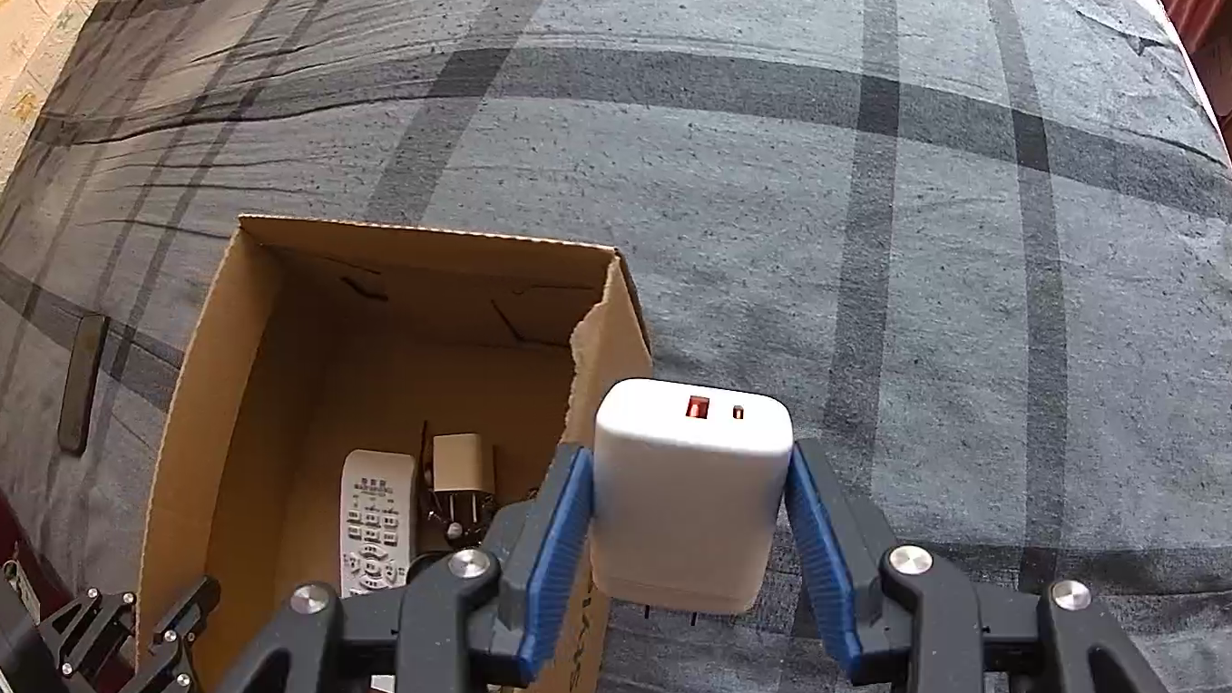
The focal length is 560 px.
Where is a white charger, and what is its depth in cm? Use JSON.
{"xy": [688, 462], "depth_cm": 10.3}
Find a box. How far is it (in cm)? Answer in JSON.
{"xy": [335, 339], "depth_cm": 30.4}
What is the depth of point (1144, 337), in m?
0.27
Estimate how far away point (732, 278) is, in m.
0.30
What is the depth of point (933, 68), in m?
0.36
